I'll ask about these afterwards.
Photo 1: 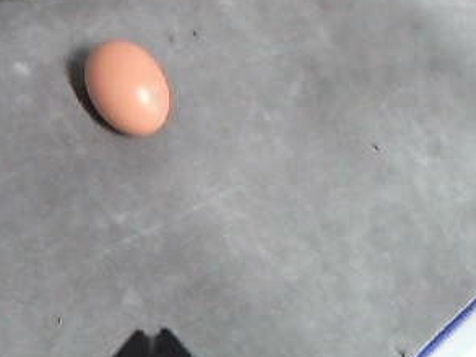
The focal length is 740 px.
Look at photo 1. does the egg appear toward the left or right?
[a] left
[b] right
a

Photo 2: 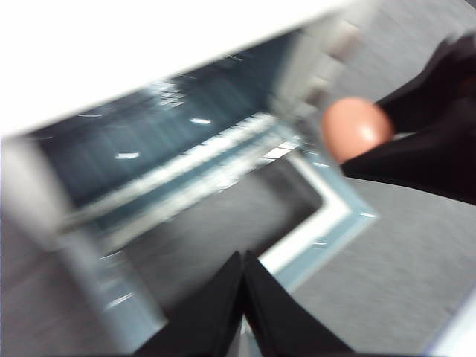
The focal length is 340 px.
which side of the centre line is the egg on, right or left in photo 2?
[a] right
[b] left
a

